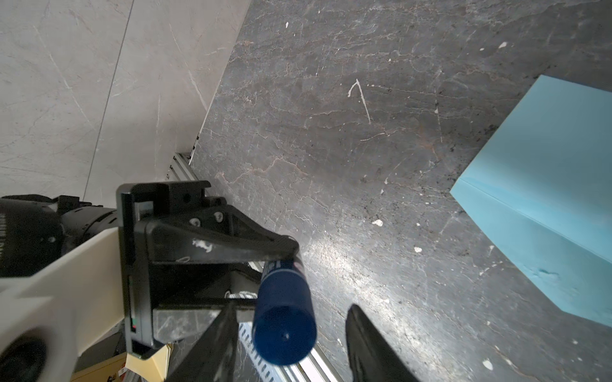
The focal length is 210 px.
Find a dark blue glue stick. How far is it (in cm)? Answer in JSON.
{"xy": [283, 319], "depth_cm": 8.1}
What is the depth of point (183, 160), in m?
0.613
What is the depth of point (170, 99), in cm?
55.8
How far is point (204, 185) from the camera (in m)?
0.169
